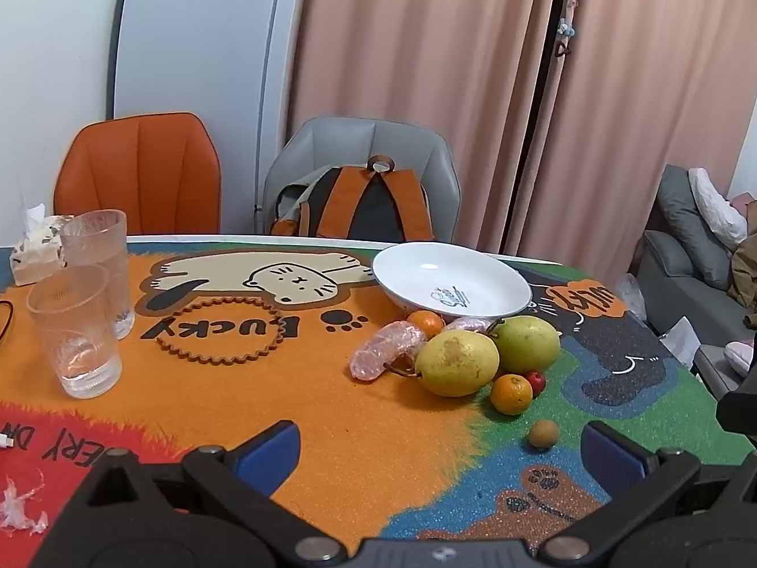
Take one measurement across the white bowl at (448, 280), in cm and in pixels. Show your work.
Real size ≈ 20.2 cm
Opposite edges: (373, 272), (530, 288)
Apparent size = √((530 − 373)² + (288 − 272)²) = 158 px
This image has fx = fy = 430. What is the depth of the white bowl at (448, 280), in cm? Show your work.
Distance = focal length × real size / apparent size = 430 × 20.2 / 158 = 55.0 cm
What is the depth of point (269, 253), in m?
0.583
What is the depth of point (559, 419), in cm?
39.7
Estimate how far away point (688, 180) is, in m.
2.015
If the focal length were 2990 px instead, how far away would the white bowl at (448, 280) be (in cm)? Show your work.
Distance = focal length × real size / apparent size = 2990 × 20.2 / 158 = 382.3 cm
